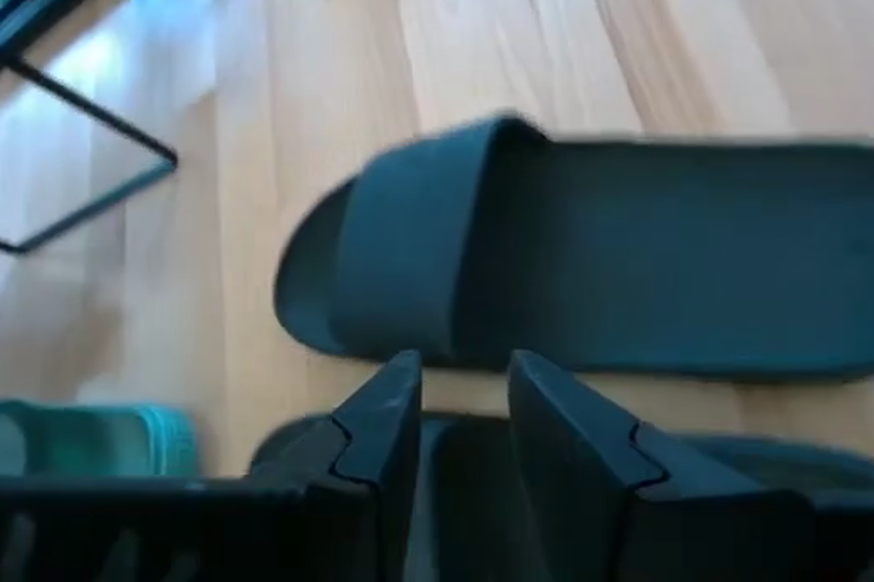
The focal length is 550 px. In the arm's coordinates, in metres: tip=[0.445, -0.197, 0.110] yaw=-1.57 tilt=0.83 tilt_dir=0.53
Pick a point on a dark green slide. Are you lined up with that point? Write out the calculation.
Dark green slide: pixel (708, 257)
Going straight down, the gripper lands at: (591, 424)
Offset right in the picture ~ 0.049 m
Offset up in the picture ~ 0.050 m
Picture right, in the arm's axes = (cos(yaw), sin(yaw)) = (cos(-1.57), sin(-1.57)) = (0.001, -1.000)
Picture up, in the arm's axes = (-sin(yaw), cos(yaw)) = (1.000, 0.001)
Move = offset right * picture right + offset up * picture up = 0.049 * (0.001, -1.000) + 0.050 * (1.000, 0.001) = (0.050, -0.049) m
Target = tip + move = (0.445, -0.197) + (0.050, -0.049) = (0.495, -0.246) m
Distance to move = sqrt(0.050**2 + (-0.049)**2) = 0.070 m
Lined up (within 0.02 m)? 0.070 >= 0.02, so no
